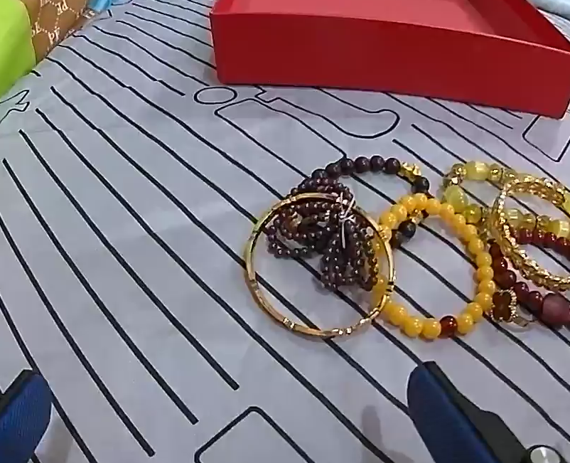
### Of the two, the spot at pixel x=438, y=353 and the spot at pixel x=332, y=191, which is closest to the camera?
spot at pixel x=438, y=353

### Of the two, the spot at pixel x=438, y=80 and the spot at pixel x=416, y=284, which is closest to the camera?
spot at pixel x=416, y=284

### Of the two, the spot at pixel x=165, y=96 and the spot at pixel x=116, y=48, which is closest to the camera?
spot at pixel x=165, y=96

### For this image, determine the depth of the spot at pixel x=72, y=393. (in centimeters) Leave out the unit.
13.7

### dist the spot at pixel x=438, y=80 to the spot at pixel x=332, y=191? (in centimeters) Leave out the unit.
11.9

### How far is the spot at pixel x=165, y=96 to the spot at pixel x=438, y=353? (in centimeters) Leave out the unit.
21.0

